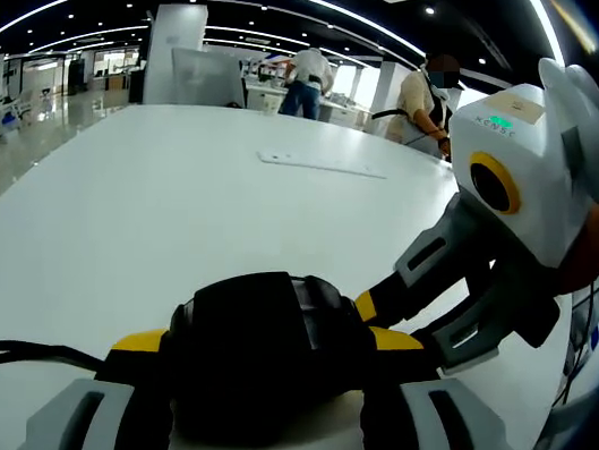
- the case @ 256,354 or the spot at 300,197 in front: the case @ 256,354
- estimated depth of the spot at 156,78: 3424 millimeters
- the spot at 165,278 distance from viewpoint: 166 millimeters
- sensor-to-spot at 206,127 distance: 557 millimeters
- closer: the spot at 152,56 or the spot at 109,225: the spot at 109,225
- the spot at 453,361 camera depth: 83 millimeters
